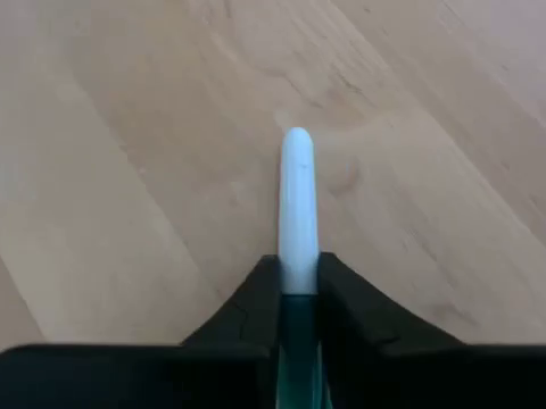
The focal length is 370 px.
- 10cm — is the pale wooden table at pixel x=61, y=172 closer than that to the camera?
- Yes
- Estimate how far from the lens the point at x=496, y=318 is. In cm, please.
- Approx. 7.5cm
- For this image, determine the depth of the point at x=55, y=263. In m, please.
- Approx. 0.066m
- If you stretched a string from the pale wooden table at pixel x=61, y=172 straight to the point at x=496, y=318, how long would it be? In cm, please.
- Approx. 9.0cm
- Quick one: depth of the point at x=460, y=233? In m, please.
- Approx. 0.076m
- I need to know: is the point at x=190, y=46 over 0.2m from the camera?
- No
